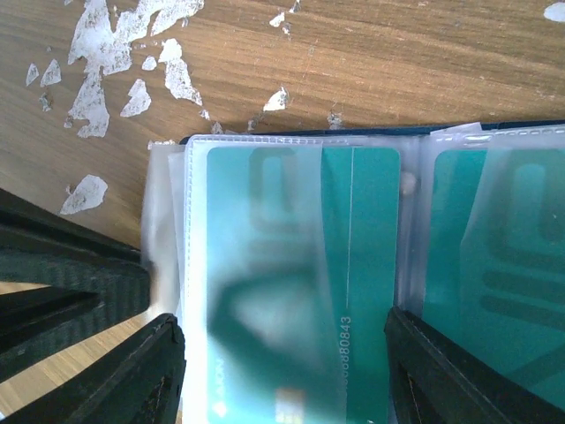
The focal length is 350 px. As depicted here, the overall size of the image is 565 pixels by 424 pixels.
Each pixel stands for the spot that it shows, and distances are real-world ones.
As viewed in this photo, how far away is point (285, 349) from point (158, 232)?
0.202 ft

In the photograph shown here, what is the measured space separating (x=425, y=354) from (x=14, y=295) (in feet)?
0.463

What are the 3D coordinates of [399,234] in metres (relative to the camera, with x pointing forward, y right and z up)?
(0.092, 0.031, -0.006)

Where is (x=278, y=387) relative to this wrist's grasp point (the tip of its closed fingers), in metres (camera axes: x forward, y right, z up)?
(0.004, -0.002, -0.018)

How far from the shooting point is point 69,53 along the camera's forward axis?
161mm

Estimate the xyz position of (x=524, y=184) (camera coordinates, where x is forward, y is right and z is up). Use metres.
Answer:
(0.078, 0.055, 0.007)

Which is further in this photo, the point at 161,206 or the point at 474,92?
the point at 161,206

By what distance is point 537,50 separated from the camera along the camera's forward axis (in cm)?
8.2

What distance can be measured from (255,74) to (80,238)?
0.081m

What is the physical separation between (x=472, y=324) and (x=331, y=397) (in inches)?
1.68

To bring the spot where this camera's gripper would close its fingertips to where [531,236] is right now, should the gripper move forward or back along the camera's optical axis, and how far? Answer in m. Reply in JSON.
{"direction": "back", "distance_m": 0.018}

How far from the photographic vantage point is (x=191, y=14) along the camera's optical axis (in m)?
0.128

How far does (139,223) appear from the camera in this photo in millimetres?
145

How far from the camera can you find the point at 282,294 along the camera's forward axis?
0.321 ft

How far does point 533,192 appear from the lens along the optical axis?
7.7 cm

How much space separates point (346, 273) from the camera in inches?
3.66

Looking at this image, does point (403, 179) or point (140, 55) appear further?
point (140, 55)

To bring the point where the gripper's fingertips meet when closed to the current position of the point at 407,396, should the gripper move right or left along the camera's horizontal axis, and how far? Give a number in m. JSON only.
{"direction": "right", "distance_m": 0.030}

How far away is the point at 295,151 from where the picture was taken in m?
0.094

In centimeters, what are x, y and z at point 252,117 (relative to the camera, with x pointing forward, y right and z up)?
(11.8, -1.1, 3.3)

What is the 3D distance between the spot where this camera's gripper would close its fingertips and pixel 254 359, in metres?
0.015

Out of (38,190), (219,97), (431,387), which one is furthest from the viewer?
(38,190)

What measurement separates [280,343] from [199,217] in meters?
0.044

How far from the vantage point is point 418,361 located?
0.080 metres

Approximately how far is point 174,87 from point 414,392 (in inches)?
5.04

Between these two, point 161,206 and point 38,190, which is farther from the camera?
point 38,190

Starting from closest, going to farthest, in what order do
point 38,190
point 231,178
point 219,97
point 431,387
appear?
point 431,387, point 231,178, point 219,97, point 38,190
